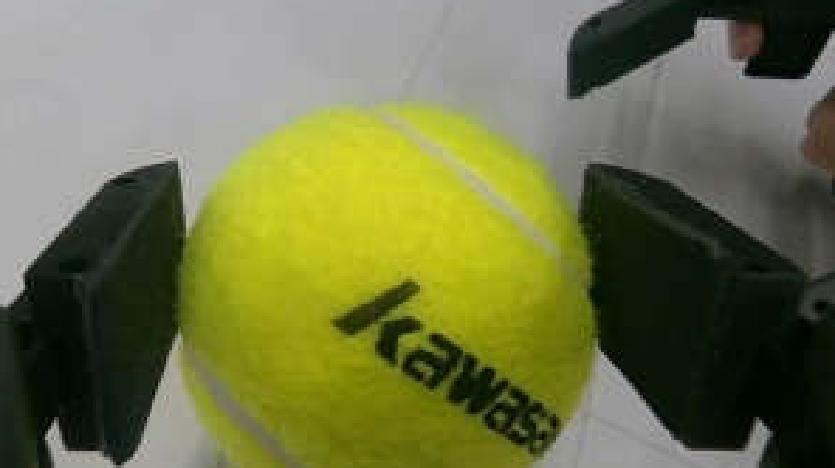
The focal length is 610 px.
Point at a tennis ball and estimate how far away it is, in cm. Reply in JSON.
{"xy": [387, 314], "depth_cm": 7.7}
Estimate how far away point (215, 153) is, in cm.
19.6
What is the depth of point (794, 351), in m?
0.073
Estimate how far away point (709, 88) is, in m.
0.269
